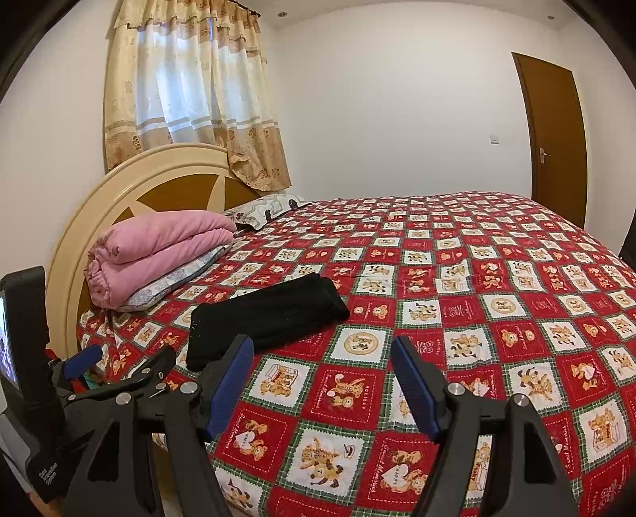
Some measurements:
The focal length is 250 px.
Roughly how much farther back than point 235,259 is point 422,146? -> It's 3.6ft deeper.
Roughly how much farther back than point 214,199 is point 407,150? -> It's 2.2ft deeper.
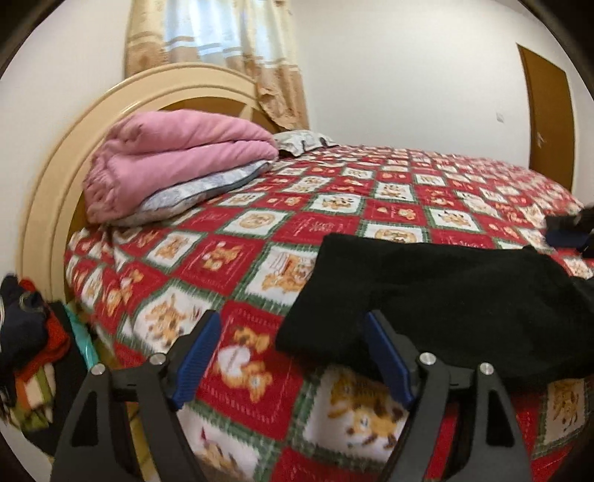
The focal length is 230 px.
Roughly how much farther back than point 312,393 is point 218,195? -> It's 1.2ft deeper.
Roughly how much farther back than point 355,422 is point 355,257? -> It's 0.3ft deeper.
